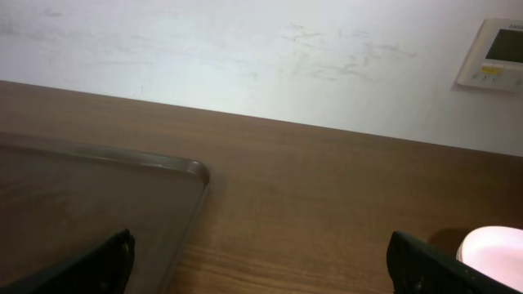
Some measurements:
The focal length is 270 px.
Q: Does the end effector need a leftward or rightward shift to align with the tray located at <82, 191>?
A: I'm going with left.
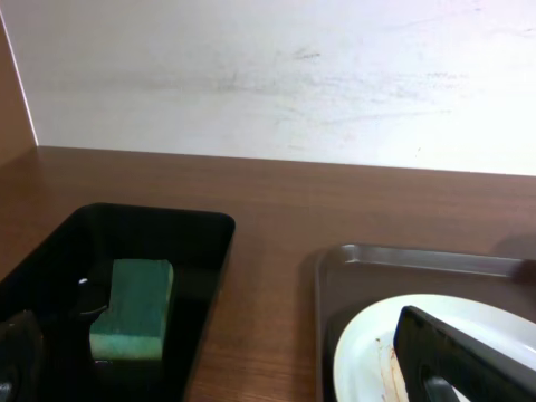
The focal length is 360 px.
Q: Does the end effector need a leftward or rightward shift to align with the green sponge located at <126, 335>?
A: I'm going with left.
